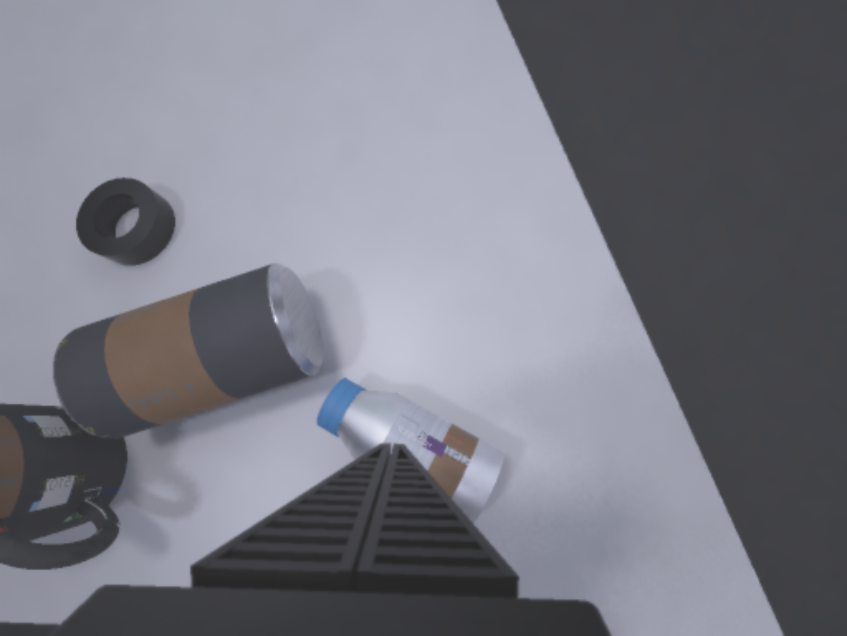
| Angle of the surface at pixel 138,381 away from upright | 62° |
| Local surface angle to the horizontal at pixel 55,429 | 89° |
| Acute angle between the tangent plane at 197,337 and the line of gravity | 83° |
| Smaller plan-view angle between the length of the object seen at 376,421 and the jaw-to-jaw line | 27° |
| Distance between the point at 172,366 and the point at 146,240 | 117 mm |
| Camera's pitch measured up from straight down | 14° |
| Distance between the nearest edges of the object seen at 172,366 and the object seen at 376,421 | 15 mm |
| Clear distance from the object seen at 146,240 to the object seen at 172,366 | 52 mm |
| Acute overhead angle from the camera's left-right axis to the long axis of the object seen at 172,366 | 17° |
